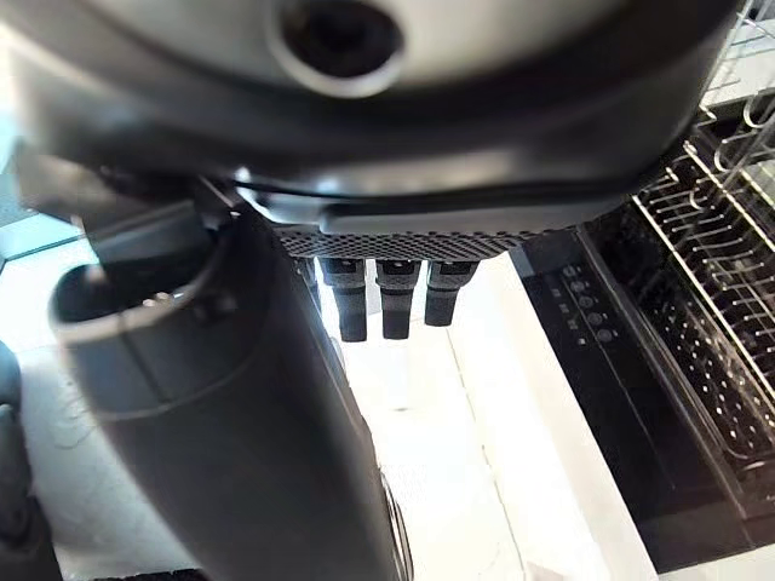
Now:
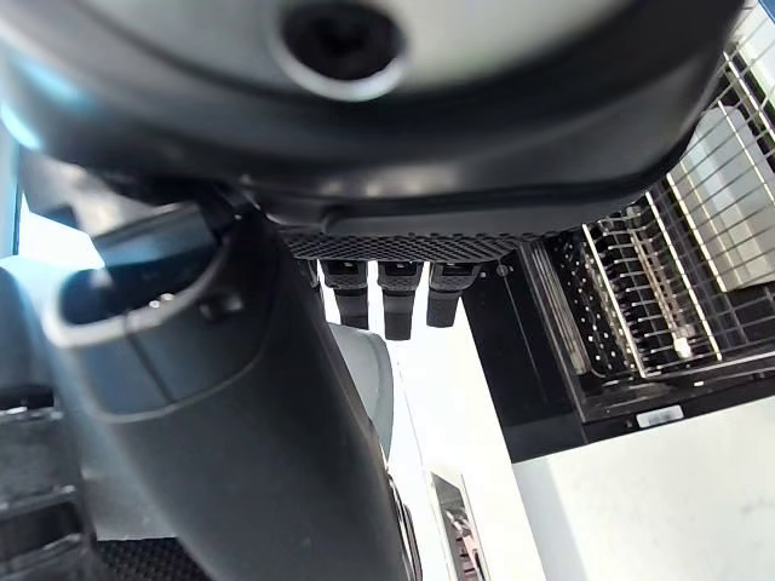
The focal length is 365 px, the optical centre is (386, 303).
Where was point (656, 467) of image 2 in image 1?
out of view
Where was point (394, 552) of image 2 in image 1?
on the gripper
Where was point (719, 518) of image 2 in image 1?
out of view
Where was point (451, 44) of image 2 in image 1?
moved
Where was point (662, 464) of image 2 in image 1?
out of view
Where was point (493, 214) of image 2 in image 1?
on the gripper
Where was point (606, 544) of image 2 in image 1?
out of view
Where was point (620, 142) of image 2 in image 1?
on the gripper
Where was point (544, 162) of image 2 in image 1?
on the gripper
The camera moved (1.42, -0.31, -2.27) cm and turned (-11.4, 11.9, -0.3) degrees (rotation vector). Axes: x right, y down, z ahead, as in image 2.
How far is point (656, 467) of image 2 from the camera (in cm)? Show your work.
Same point in image 1: out of view, so can't triangulate
Estimated depth ≈ 39.6 cm
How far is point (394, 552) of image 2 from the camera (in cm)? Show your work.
Same point in image 1: it moves with the camera, so can't triangulate
Estimated depth ≈ 9.3 cm
